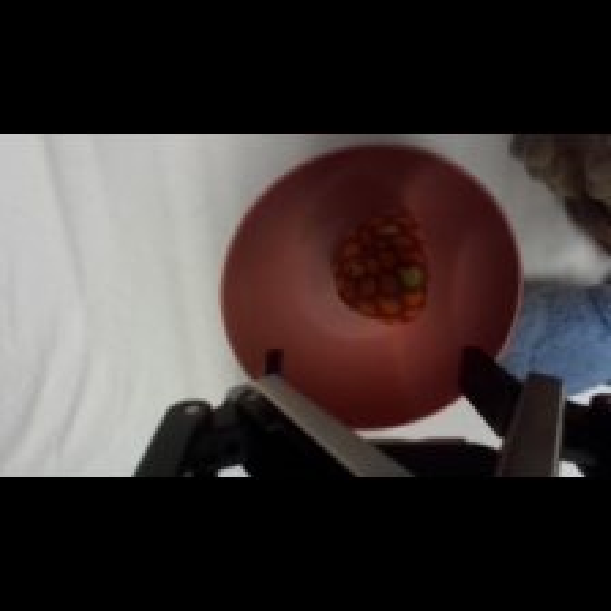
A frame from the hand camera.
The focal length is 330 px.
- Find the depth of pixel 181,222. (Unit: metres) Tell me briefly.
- The estimated depth of pixel 181,222 from the camera is 0.234m.
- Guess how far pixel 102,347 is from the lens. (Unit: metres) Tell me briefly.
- From the viewpoint of this photo, pixel 102,347 is 0.266m away.
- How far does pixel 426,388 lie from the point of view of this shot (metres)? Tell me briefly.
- Pixel 426,388 sits 0.225m from the camera.
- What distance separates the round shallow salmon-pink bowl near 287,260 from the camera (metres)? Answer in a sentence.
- The estimated depth of the round shallow salmon-pink bowl near 287,260 from the camera is 0.232m.
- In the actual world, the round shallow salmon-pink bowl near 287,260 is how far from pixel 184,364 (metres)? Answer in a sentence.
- A string stretched from the round shallow salmon-pink bowl near 287,260 to pixel 184,364 would measure 0.124m.
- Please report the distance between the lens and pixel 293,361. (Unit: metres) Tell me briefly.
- The picture puts pixel 293,361 at a depth of 0.238m.
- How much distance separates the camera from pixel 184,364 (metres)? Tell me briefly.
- Along the camera's viewing axis, pixel 184,364 is 0.270m out.
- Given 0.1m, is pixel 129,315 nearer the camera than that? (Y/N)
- N
